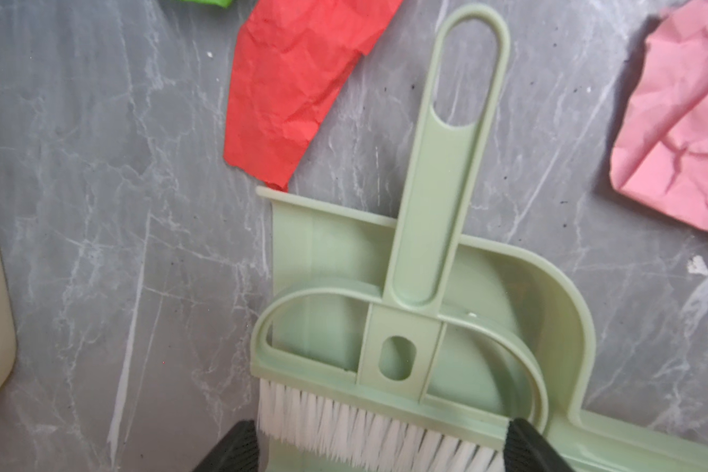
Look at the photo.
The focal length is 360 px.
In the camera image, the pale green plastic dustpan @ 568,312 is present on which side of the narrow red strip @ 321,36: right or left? right
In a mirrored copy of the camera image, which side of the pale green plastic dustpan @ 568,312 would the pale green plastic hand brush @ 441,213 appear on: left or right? right
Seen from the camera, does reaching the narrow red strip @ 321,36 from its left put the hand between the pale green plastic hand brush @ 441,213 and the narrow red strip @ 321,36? no
